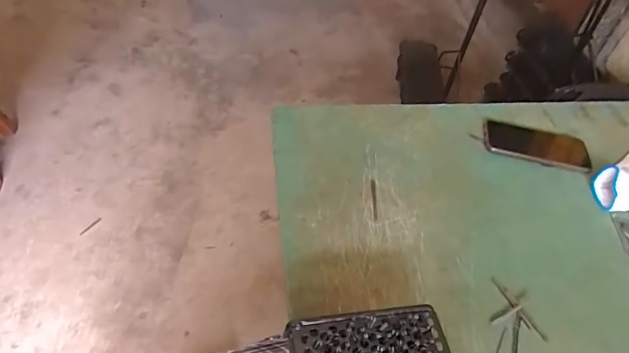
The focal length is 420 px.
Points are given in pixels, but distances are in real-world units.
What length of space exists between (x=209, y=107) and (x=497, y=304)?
1337 mm

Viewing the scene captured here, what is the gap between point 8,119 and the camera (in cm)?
149.9

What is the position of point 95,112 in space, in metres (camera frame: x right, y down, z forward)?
(-0.828, -0.242, 1.574)

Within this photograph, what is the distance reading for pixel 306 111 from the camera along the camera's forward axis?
2.209ft

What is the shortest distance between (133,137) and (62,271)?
0.528m

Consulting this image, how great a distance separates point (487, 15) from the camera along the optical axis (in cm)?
203.8

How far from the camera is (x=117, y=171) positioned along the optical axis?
1.362 metres

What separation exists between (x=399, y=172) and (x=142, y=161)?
3.524ft

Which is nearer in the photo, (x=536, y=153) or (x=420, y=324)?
(x=420, y=324)

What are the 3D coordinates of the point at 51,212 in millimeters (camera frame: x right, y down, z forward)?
(-817, 111, 1293)

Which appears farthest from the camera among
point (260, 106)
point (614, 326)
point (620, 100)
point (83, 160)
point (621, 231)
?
point (260, 106)

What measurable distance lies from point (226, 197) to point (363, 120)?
76.6 centimetres

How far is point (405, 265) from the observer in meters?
0.515

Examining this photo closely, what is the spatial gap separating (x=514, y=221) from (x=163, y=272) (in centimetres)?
90.3

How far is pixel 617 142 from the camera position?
71.7cm

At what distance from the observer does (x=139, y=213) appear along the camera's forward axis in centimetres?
126.8

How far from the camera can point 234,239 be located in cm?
122.1

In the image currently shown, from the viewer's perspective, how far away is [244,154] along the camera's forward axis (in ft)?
4.711

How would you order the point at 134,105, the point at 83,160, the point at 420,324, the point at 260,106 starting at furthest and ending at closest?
1. the point at 260,106
2. the point at 134,105
3. the point at 83,160
4. the point at 420,324

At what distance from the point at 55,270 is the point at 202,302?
42.8 centimetres

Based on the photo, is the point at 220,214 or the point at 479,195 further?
the point at 220,214

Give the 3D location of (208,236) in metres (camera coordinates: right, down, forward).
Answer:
(-0.309, 0.175, 1.217)

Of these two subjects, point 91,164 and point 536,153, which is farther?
point 91,164
